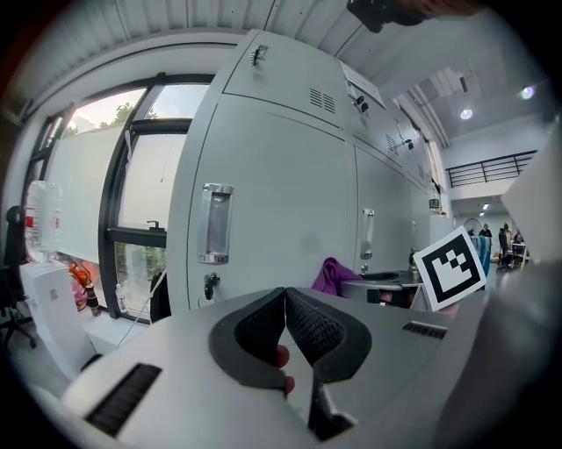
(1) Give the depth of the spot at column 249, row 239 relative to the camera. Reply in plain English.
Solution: From where the picture was taken, the spot at column 249, row 239 is about 17.9 centimeters away.
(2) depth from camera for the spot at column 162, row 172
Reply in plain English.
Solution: The depth of the spot at column 162, row 172 is 67.7 centimeters.
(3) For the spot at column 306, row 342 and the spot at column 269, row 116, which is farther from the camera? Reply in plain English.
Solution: Comparing the spot at column 269, row 116 and the spot at column 306, row 342, the more distant object is the spot at column 269, row 116.
